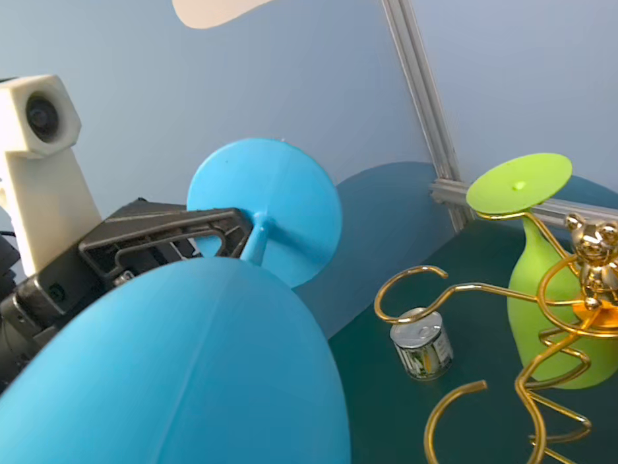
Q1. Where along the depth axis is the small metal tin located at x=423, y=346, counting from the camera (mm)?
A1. 606

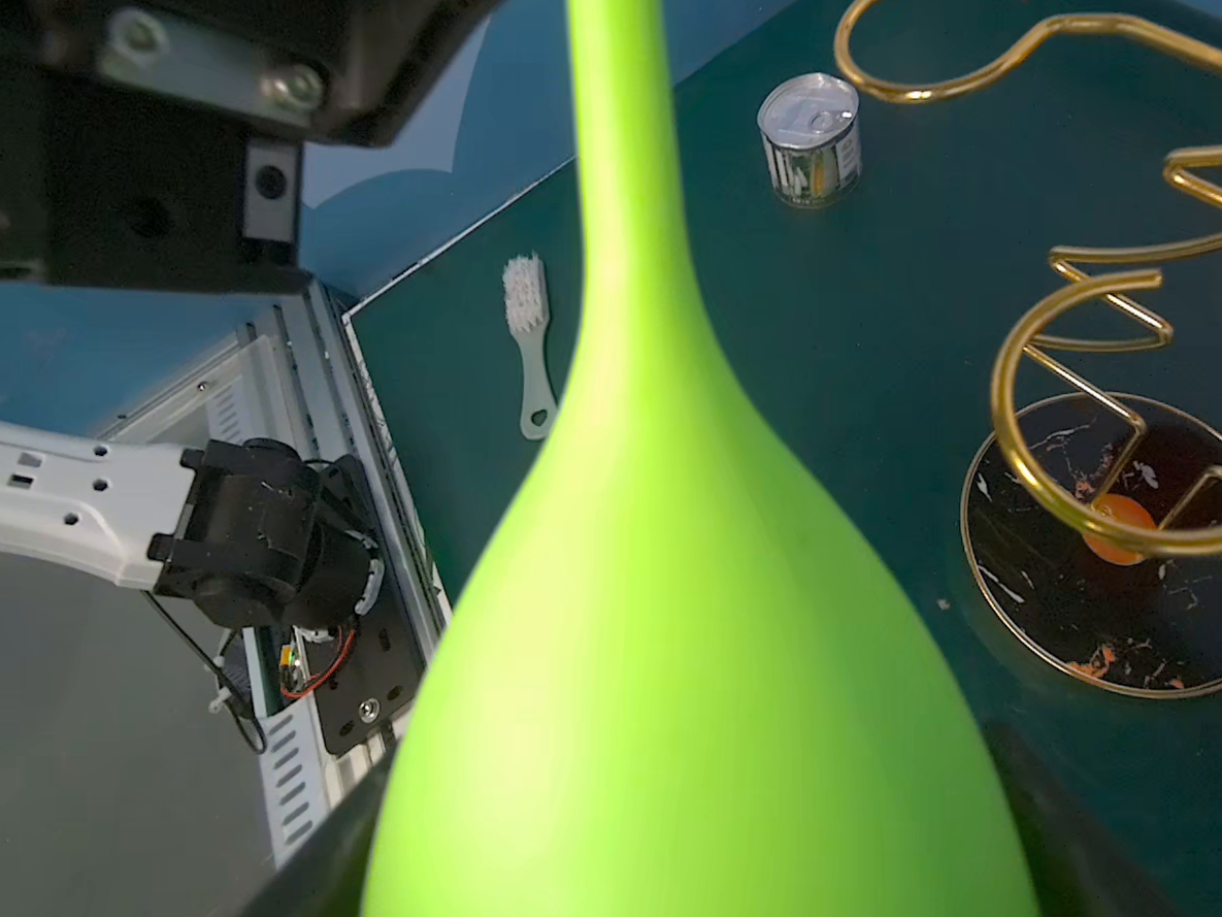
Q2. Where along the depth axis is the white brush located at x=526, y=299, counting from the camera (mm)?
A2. 585

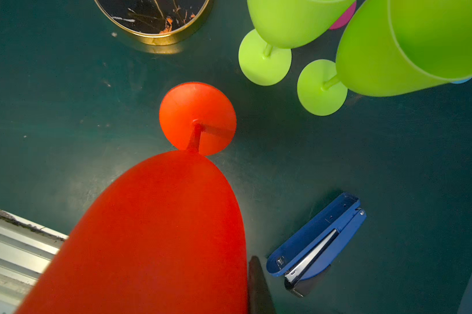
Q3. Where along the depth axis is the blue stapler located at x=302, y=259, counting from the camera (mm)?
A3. 262

